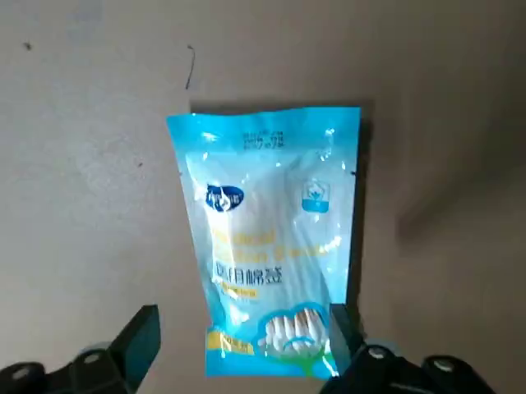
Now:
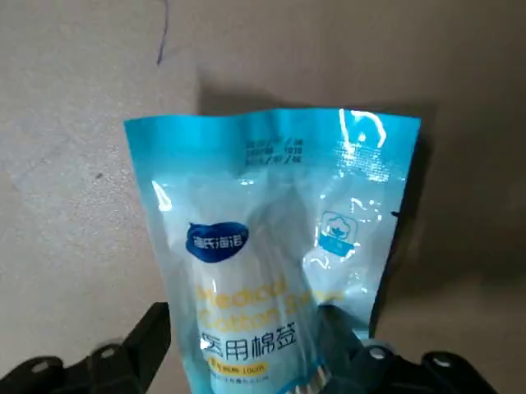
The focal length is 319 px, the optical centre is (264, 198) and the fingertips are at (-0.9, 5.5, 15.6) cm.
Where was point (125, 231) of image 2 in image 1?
[158, 204]
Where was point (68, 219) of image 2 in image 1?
[117, 195]
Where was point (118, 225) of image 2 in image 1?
[154, 199]
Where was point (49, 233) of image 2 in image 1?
[102, 206]
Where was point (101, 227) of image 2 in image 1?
[141, 201]
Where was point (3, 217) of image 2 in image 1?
[68, 195]
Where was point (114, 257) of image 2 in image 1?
[150, 224]
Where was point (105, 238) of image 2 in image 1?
[144, 210]
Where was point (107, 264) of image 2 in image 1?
[144, 230]
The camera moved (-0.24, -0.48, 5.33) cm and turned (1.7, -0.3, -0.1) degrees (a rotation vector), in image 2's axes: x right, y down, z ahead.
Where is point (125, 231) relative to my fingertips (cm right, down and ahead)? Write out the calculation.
Same point in image 1: (158, 204)
Lens distortion: small
Corrected for the turn = (158, 204) rotated by (-1.7, 0.3, 0.1) degrees = (160, 213)
Disparity in x = 160 − 125 = 35 px
Pixels from centre = 160 − 264 = -104 px
Depth = (focal length × move right − pixels from centre × move ahead) / disparity = (319 × (-0.24) − (-104) × 5.33) / 35 = (-76.56 − (-554.32)) / 35 = 477.76 / 35 = 13.7 cm
Right of the camera = (x − centre x) × depth / focal length = (125 − 264) × 13.7 / 319 = -6.0 cm
Down from the camera = (y − centre y) × depth / focal length = (231 − 198) × 13.7 / 319 = 1.4 cm
From the fingertips = (right, down, depth) − fingertips = (-6.0, 1.4, 13.7) − (-0.9, 5.5, 15.6) = (-5.1, -4.1, -1.9) cm
Between the fingers? no
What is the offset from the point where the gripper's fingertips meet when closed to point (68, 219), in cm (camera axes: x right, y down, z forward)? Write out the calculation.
Same point in image 1: (117, 195)
Lens distortion: small
Corrected for the turn = (117, 195) rotated by (-1.7, 0.3, 0.1) degrees = (119, 204)
Disparity in x = 119 − 68 = 51 px
Pixels from centre = 119 − 264 = -145 px
Depth = (focal length × move right − pixels from centre × move ahead) / disparity = (319 × (-0.24) − (-145) × 5.33) / 51 = (-76.56 − (-772.85)) / 51 = 696.29 / 51 = 13.7 cm
Right of the camera = (x − centre x) × depth / focal length = (68 − 264) × 13.7 / 319 = -8.4 cm
Down from the camera = (y − centre y) × depth / focal length = (219 − 198) × 13.7 / 319 = 0.9 cm
From the fingertips = (right, down, depth) − fingertips = (-8.4, 0.9, 13.7) − (-0.9, 5.5, 15.6) = (-7.5, -4.6, -1.9) cm
Between the fingers? no
